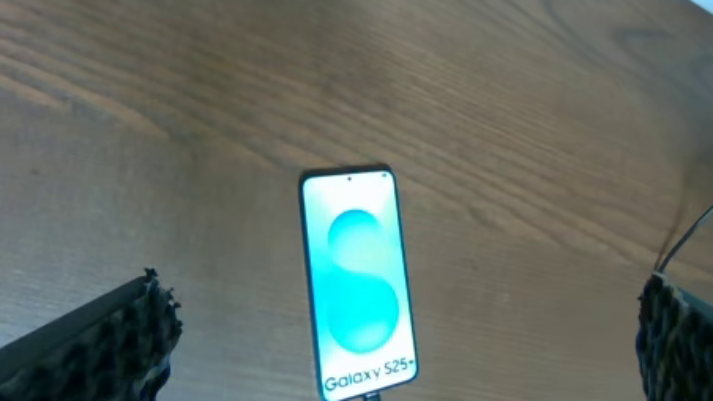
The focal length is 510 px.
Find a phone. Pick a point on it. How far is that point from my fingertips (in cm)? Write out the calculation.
Where the fingertips would meet: at (407, 313), depth ~ 9.5 cm
Phone: at (354, 248), depth ~ 37.3 cm
Ahead = object depth - fingertip depth = 37.3 - 9.5 = 27.8 cm
Right of the fingertips ~ -4.2 cm
Down from the fingertips ~ 5.1 cm
Straight-line distance = sqrt(ahead**2 + right**2 + down**2) = sqrt(27.8**2 + (-4.2)**2 + 5.1**2) = 28.6 cm
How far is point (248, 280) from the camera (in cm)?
34.3
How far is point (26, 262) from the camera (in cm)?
29.0
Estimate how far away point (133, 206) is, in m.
0.32
